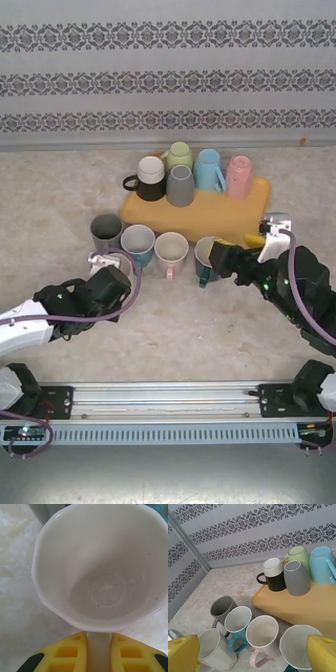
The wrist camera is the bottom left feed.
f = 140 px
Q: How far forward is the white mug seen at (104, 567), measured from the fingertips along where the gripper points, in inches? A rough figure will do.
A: 3
